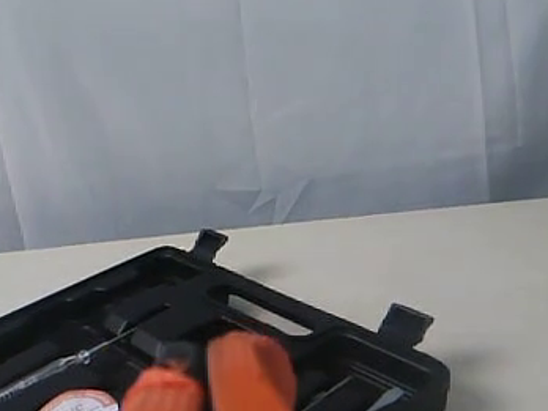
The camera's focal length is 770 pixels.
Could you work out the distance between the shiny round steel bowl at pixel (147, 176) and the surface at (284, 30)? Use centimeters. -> not in this picture
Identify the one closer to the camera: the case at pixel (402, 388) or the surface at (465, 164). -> case at pixel (402, 388)
